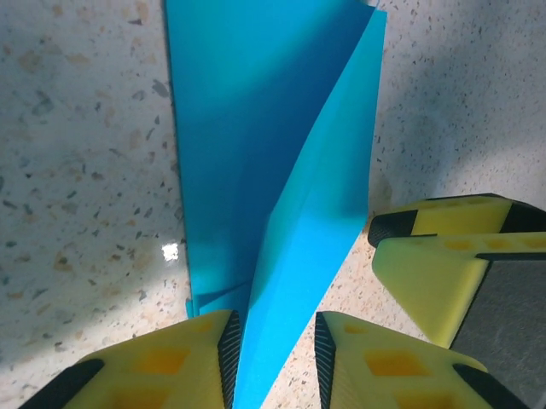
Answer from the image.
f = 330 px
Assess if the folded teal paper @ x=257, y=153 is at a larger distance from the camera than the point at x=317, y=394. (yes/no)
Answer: no
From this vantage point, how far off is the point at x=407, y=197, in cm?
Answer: approximately 18.9 cm
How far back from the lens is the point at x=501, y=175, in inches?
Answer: approximately 11.2 in
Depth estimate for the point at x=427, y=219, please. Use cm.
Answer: approximately 16.0 cm
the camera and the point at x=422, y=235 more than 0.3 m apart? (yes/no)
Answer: no
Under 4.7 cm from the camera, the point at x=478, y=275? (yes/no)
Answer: no
